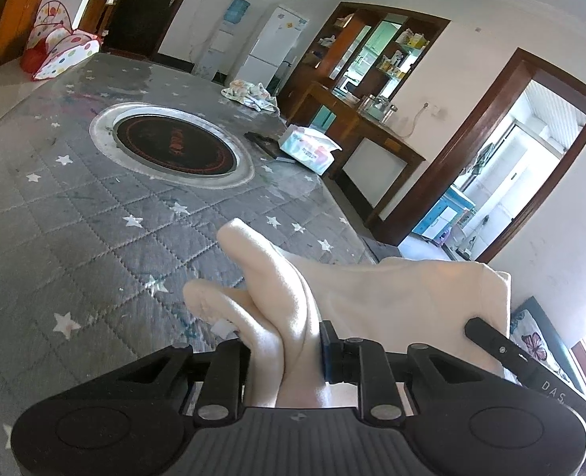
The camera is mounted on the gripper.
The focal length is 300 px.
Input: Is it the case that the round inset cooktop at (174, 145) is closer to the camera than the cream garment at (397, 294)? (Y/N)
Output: N
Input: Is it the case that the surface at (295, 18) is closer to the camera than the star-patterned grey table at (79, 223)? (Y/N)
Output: N
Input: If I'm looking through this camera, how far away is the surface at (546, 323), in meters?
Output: 1.068
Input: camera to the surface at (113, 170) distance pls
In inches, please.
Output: 13.1
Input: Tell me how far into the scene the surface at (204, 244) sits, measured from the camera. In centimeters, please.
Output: 32.5
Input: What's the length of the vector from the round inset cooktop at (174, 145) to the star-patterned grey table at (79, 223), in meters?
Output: 0.269
